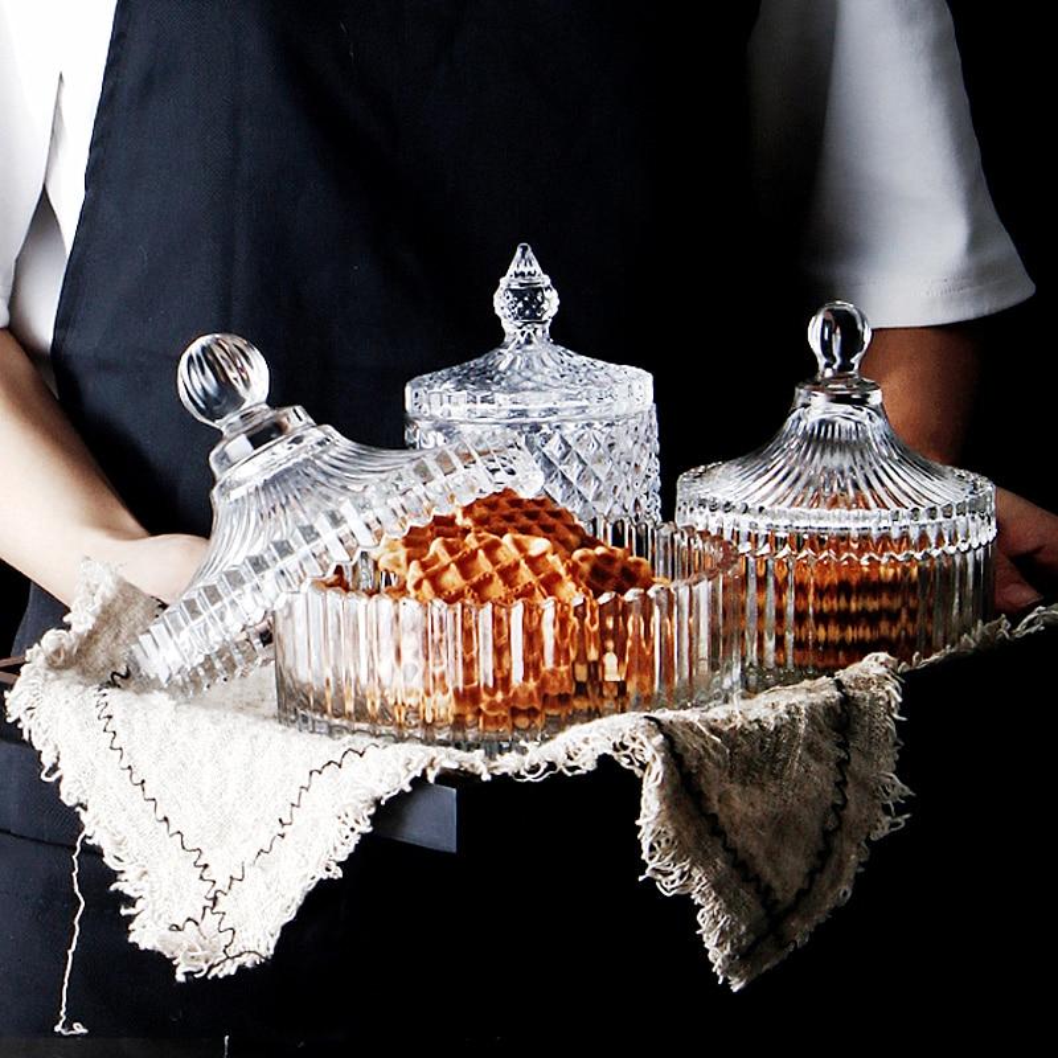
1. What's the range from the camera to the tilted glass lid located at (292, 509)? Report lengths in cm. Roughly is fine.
Approximately 114 cm.
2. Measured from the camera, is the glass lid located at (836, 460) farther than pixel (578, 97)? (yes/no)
No.
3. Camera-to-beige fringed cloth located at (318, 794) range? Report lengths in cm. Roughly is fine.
Approximately 113 cm.
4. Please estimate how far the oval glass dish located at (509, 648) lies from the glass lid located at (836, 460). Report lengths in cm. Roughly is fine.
Approximately 22 cm.
